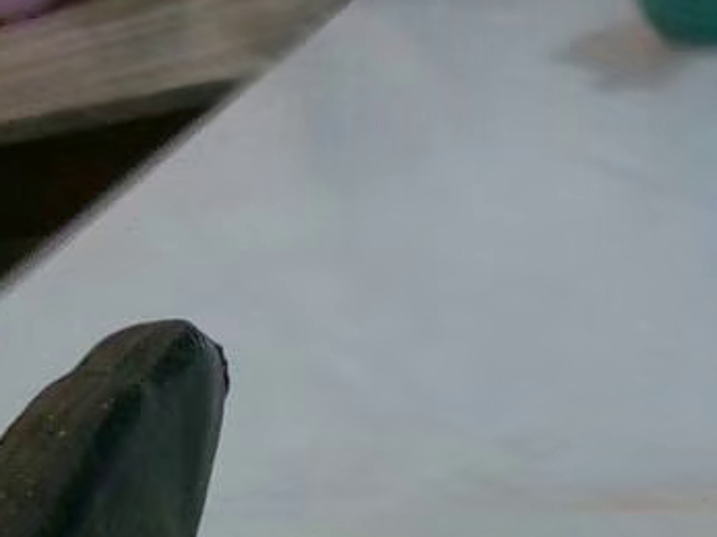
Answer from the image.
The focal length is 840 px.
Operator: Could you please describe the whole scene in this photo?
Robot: A plain, pale surface fills most of the view, with a dark, tapered gripper finger reaching in from the lower left. Beyond the surface's edge at the upper left there is a brownish, wood-like surface with a dark gap beneath it. A blurry teal object is partly visible in the top right corner.
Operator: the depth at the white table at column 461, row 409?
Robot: 6.6 in
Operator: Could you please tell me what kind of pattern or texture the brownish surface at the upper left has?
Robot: A streaky, wood-like grain
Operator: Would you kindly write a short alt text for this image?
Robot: A dark gripper finger over a mostly empty pale surface, with a teal object at the top right corner.
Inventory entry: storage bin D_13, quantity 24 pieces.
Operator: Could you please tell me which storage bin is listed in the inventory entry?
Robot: D_13
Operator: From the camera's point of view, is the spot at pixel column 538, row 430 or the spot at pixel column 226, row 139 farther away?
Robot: the spot at pixel column 226, row 139
